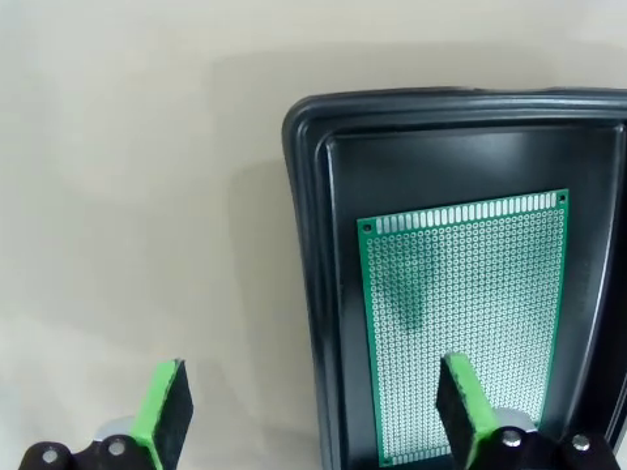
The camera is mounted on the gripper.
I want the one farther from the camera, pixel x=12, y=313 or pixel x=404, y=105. Looks like pixel x=12, y=313.
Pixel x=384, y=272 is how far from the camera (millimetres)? That's 162mm.
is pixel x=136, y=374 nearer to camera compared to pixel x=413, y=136 No
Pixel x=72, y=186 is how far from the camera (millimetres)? Maybe 144mm.
